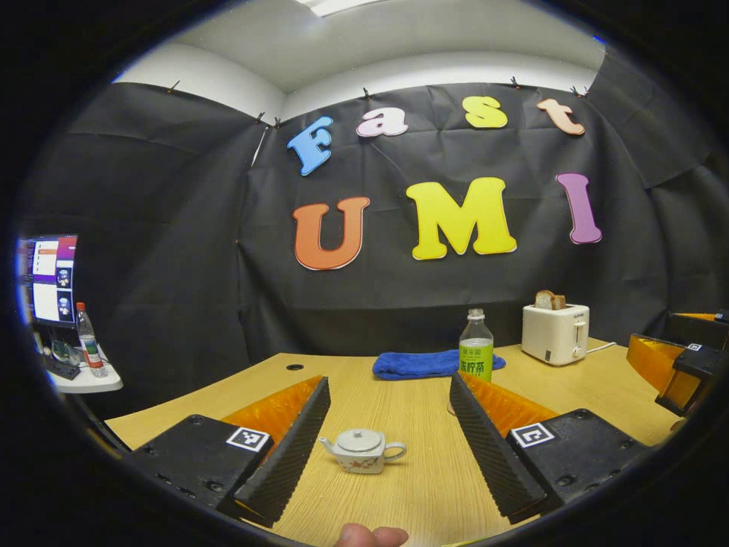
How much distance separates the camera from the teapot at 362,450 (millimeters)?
192 mm

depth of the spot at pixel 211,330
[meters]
0.797 m

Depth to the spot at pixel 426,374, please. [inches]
21.0 in

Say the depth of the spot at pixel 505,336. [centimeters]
64.9 cm

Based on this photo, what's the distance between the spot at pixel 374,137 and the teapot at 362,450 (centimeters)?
111.5 cm

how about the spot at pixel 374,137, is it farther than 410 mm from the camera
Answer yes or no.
yes

